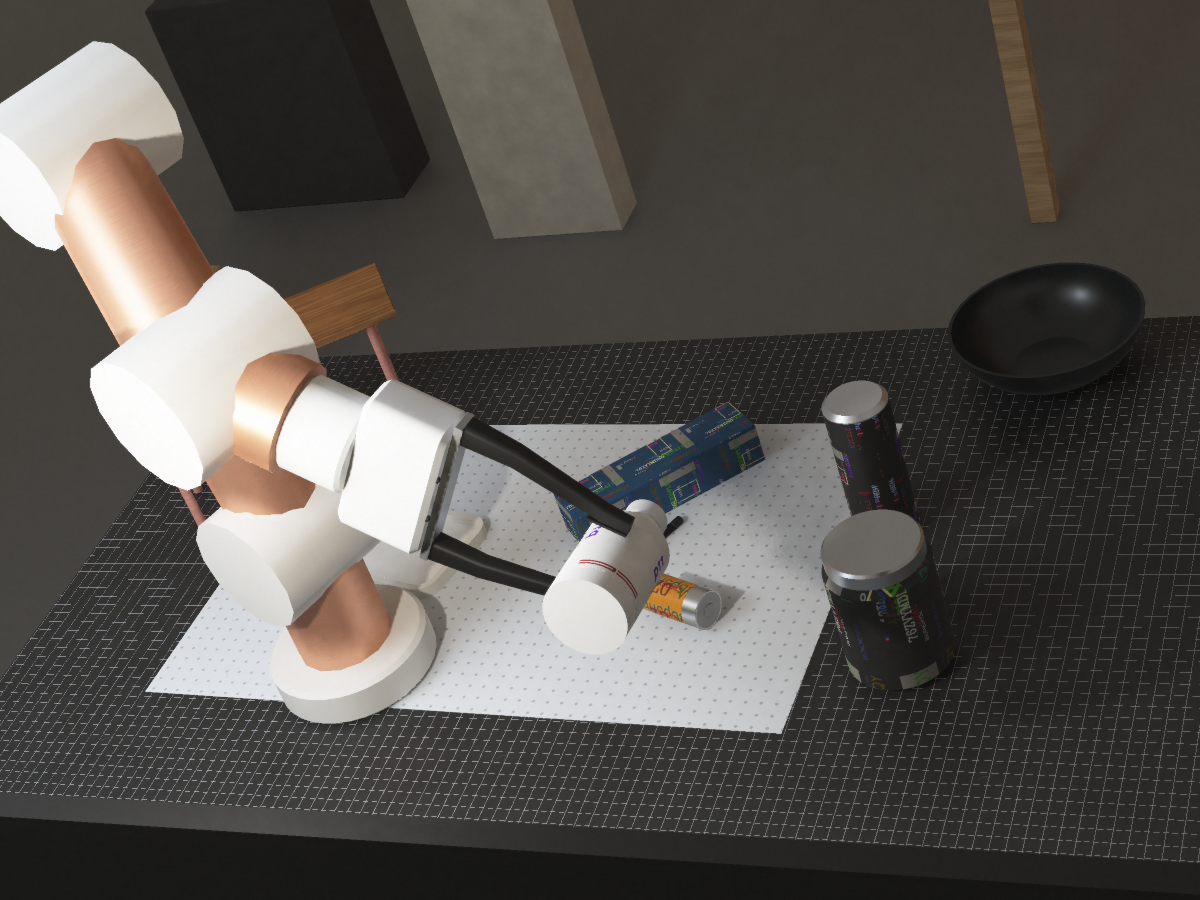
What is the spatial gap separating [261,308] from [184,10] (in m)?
2.810

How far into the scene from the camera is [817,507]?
69.11 inches

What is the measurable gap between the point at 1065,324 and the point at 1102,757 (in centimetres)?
51.6

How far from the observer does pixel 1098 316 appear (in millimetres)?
1832

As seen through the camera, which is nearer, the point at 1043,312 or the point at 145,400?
the point at 145,400

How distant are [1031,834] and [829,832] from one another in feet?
0.463

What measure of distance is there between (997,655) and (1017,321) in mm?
409

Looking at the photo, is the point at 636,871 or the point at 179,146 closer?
the point at 636,871

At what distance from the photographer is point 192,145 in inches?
183.92

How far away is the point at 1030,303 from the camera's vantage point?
1.862m

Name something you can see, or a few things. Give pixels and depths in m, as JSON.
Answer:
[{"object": "bottle", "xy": [608, 582], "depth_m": 1.321}, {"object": "jar", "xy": [887, 600], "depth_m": 1.499}]

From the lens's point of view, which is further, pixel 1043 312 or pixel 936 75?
pixel 936 75

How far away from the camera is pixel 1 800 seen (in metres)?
1.369

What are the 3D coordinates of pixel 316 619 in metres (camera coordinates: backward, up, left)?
(-1.676, -0.136, 0.227)

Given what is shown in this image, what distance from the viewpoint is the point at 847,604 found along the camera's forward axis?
59.57 inches

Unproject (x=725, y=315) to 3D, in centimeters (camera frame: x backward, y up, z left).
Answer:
(-350.3, 22.5, -21.0)

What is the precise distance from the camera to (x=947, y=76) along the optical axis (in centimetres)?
393.5

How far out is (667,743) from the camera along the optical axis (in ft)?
5.197
